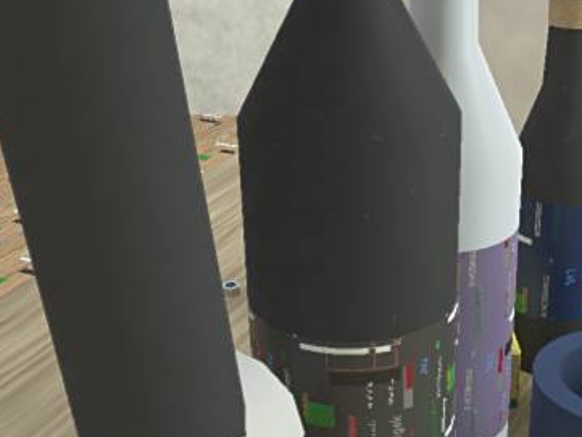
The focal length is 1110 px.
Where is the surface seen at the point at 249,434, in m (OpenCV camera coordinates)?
(-0.014, 0.071, 0.363)

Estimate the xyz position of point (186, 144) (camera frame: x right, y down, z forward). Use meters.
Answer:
(-0.031, -0.021, 0.321)

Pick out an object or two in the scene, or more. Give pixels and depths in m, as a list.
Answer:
- bottle (355, 286): 0.417 m

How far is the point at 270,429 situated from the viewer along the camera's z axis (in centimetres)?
37.4

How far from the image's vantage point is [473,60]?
0.497 m

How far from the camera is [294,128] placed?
402 mm

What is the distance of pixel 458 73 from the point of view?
49.3 centimetres

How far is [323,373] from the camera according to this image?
434 mm

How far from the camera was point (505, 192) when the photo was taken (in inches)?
19.97

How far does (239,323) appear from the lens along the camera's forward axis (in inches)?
30.04

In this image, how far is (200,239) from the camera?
330 millimetres
